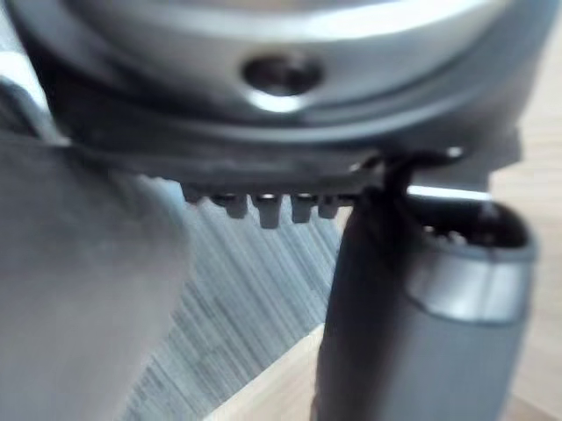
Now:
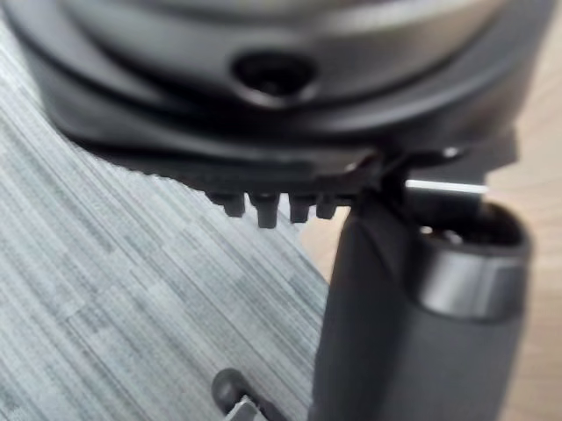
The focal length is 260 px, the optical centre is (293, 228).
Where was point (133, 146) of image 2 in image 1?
on the gripper
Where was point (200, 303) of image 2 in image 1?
hidden
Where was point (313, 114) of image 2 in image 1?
moved
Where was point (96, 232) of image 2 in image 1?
hidden
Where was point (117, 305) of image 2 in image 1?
hidden
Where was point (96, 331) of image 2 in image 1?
hidden
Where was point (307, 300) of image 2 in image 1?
hidden
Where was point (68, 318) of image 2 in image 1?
hidden
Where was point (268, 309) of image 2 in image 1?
hidden
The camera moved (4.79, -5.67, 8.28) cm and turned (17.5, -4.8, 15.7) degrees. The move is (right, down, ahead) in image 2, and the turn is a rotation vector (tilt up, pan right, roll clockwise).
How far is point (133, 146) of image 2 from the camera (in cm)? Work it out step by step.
Same point in image 1: it moves with the camera, so can't triangulate
Depth by eye ~ 5.0 cm
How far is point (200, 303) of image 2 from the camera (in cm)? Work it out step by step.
Same point in image 1: hidden, so can't triangulate
Depth by eye ~ 49.5 cm
